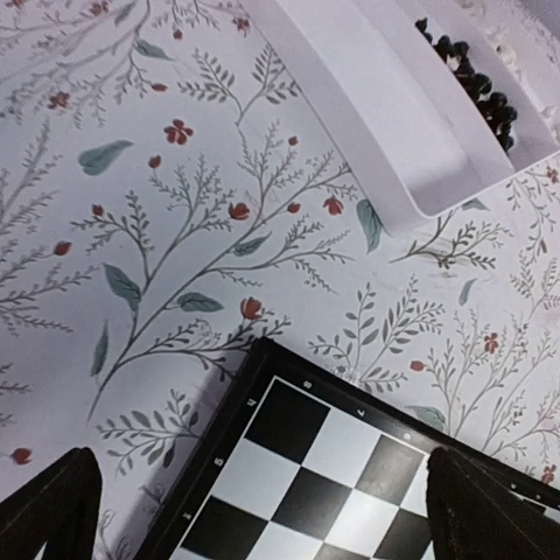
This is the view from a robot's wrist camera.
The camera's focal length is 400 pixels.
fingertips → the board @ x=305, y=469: 4 inches.
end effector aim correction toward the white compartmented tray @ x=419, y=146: 4 inches to the right and 2 inches up.
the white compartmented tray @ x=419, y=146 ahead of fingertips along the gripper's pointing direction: 8 inches.
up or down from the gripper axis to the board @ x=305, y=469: Down.
